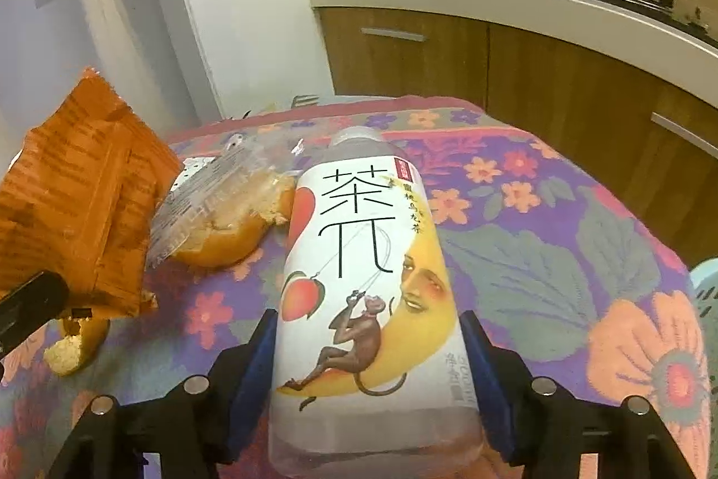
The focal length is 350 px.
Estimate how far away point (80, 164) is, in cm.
9.3
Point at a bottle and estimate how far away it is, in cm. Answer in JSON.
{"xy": [372, 399], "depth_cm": 8.1}
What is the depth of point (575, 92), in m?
0.330
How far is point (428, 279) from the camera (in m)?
0.107
